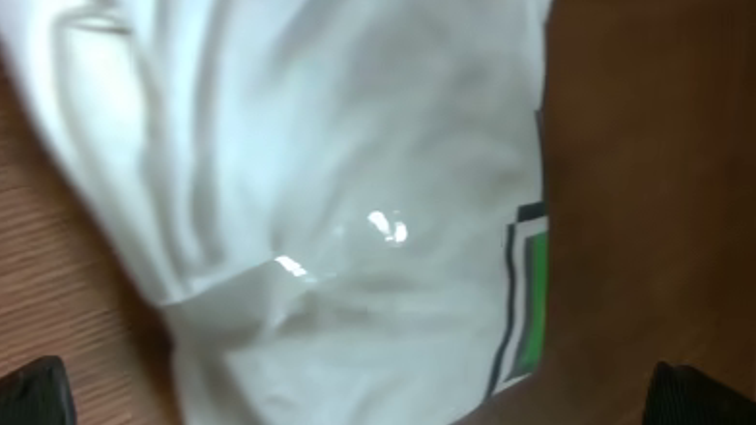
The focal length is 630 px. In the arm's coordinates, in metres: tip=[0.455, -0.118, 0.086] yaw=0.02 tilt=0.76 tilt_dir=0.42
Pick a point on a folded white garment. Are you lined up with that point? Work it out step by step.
Folded white garment: pixel (321, 143)
Spot straight below the gripper: (184, 276)
Gap right in the picture ~ 0.035 m
Gap up in the picture ~ 0.028 m
Picture right, in the arm's axes = (cos(yaw), sin(yaw)) = (cos(0.02), sin(0.02)) = (1.000, 0.020)
Picture up, in the arm's axes = (-sin(yaw), cos(yaw)) = (-0.020, 1.000)
Move = gap right * picture right + gap up * picture up = 0.035 * (1.000, 0.020) + 0.028 * (-0.020, 1.000) = (0.034, 0.029) m
Goal = tip + move = (0.455, -0.118) + (0.034, 0.029) = (0.489, -0.089) m
Length of the move = sqrt(0.034**2 + 0.029**2) = 0.045 m
Lined up (within 0.02 m)? 0.045 >= 0.02, so no
